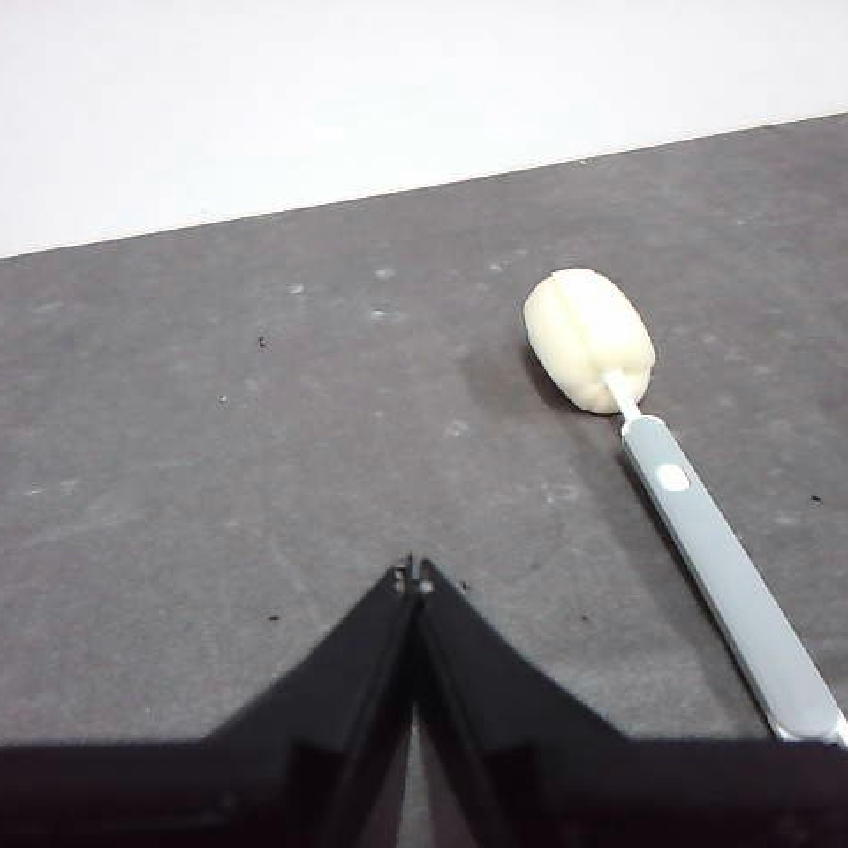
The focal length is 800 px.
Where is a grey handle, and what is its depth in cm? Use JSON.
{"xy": [790, 688], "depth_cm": 23.4}
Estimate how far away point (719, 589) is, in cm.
26.8
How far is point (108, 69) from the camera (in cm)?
64.4
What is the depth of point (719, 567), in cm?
27.3
